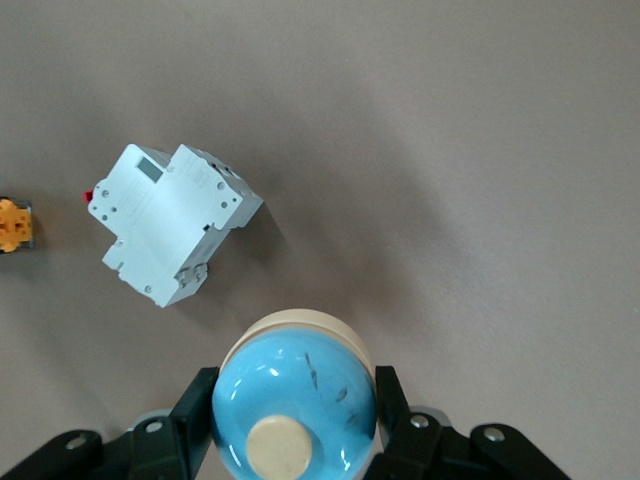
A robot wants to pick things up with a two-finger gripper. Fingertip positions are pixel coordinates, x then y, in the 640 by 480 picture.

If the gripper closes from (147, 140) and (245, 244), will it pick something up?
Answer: Yes

